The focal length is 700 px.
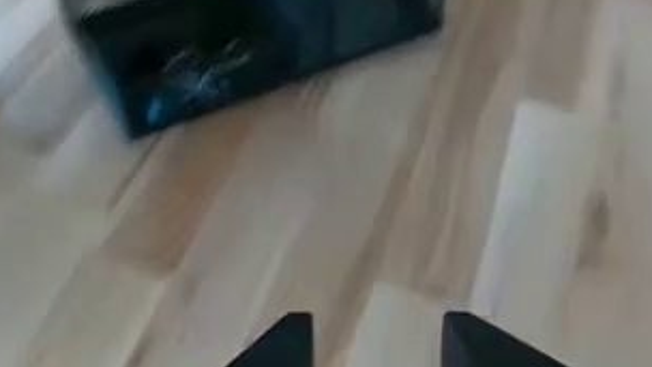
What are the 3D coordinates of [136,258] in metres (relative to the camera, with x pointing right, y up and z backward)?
(-0.089, -0.035, -0.325)

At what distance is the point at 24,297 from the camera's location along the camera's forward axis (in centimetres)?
31.0

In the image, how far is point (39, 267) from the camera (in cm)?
32.0

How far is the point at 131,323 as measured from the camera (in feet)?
0.996

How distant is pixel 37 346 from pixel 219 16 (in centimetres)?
20.5

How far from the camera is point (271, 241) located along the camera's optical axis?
0.334 meters

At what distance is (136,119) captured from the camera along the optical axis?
0.368m

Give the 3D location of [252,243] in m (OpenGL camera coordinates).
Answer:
(-0.036, -0.029, -0.333)

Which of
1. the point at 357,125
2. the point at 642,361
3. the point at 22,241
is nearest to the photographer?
the point at 642,361

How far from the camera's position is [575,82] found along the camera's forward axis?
1.358 feet

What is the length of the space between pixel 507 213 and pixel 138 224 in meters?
0.183

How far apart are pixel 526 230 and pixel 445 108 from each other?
9.0 centimetres

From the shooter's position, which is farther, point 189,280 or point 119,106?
point 119,106

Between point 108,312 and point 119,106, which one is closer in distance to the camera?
point 108,312

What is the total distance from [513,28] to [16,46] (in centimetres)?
30.4

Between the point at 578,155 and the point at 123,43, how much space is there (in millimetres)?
255

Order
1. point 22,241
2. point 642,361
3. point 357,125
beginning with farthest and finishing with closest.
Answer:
point 357,125
point 22,241
point 642,361

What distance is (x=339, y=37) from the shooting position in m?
0.422

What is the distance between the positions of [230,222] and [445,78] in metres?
0.158

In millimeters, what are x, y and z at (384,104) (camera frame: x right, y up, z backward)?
(33, 44, -397)

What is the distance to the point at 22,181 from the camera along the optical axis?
0.352 m

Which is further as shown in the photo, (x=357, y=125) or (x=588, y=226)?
(x=357, y=125)

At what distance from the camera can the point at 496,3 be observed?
460mm
